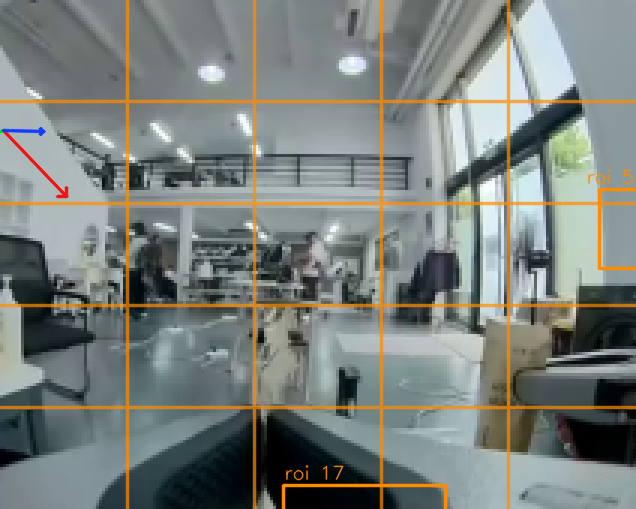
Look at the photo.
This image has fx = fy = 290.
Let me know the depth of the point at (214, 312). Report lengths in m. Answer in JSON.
{"estimate_m": 5.00}

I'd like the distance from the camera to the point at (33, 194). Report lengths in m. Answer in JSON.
{"estimate_m": 2.64}

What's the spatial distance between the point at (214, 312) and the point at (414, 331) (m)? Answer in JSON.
{"estimate_m": 3.44}

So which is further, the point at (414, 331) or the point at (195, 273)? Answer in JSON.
{"estimate": "point at (195, 273)"}

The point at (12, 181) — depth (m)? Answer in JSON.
{"estimate_m": 2.28}

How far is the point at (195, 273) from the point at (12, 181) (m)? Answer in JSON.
{"estimate_m": 3.76}

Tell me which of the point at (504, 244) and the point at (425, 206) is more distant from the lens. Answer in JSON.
{"estimate": "point at (425, 206)"}

